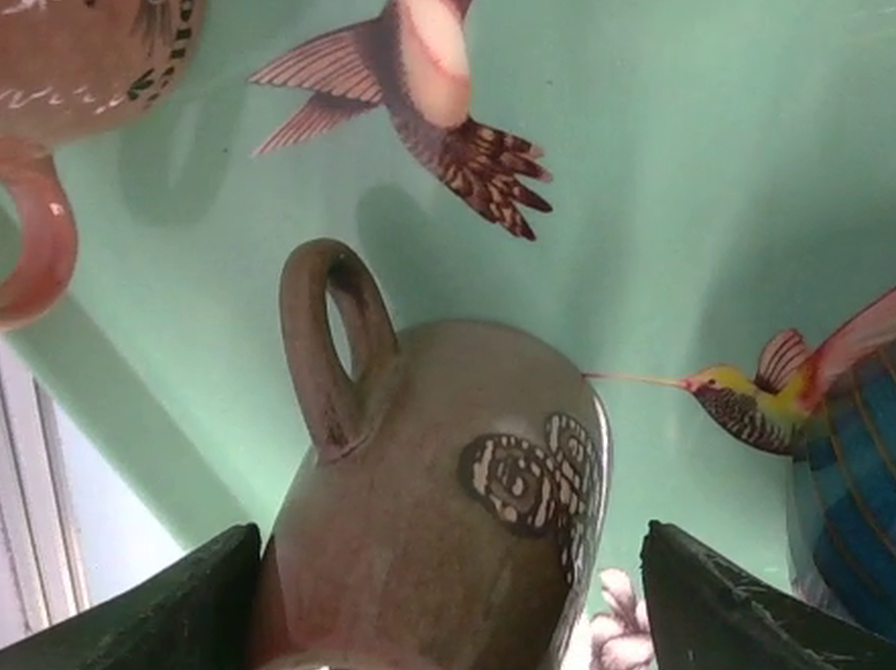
Straight-line range from the fingertips to the hummingbird located at <399, 61>: 90 mm.
The range from the camera to the brown mug located at <425, 569> is 117 mm.
Lining my fingers up with the brown mug located at <425, 569> takes a sideways move of 4 mm left.
